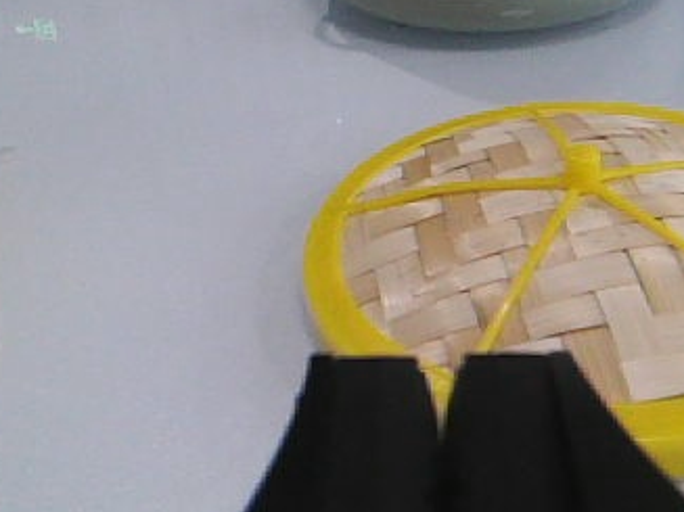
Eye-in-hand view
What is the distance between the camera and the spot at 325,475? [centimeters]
About 9.4 cm

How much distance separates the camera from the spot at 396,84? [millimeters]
About 562 mm

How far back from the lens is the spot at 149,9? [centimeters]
About 68.9 cm

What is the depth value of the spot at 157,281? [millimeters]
About 433 mm

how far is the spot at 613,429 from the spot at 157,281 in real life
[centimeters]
About 35.0 cm

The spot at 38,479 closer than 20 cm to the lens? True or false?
False

